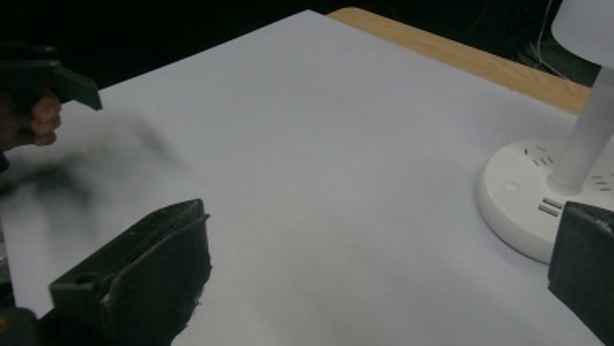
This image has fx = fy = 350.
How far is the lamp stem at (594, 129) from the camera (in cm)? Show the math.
Physical size ≈ 2.2 cm
Endpoints: (576, 119), (608, 138)
Size in the image = √((608 − 576)² + (138 − 119)²) = 37 px
Distance from the camera = focal length × physical size ÷ size in the image = 350 × 2.2 ÷ 37 = 20.8 cm
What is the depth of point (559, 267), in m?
0.082
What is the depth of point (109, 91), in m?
0.479
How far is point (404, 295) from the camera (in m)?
0.247
